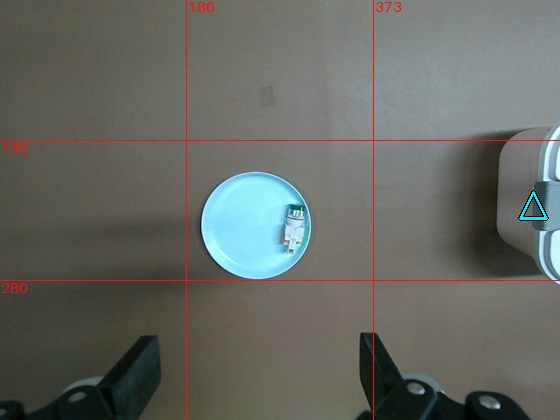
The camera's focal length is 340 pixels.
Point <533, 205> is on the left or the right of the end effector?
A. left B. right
B.
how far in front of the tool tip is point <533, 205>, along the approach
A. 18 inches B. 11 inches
B.
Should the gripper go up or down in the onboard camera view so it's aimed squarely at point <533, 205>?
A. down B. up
B.
